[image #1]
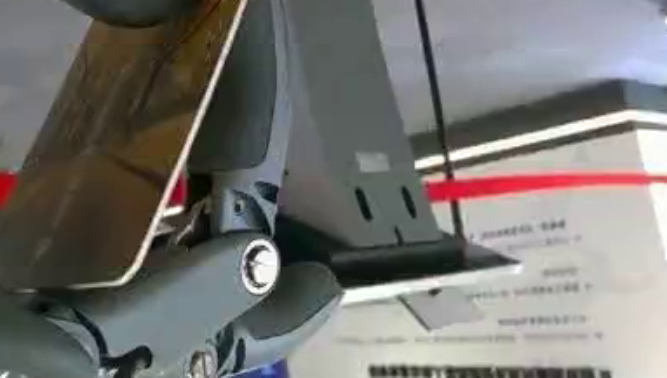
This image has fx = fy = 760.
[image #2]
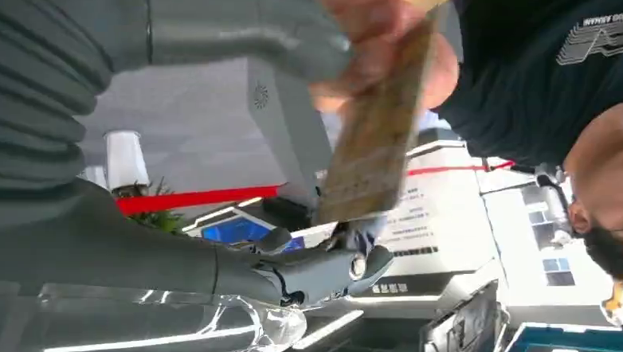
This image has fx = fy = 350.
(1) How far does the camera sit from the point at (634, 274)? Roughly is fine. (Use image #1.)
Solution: Approx. 5.5 meters.
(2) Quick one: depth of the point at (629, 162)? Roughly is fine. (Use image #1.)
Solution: Approx. 5.6 meters.
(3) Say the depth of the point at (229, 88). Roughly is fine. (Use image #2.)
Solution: Approx. 2.6 meters.
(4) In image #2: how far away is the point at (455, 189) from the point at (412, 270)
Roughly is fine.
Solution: Approx. 1.6 meters.
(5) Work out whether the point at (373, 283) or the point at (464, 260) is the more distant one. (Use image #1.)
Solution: The point at (464, 260).
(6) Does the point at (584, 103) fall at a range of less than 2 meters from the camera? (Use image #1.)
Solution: No.
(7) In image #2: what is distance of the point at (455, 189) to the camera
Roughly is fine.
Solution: Approx. 5.4 meters.
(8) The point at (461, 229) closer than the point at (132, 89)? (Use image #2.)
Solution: No.
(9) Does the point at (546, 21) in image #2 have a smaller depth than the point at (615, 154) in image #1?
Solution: Yes.
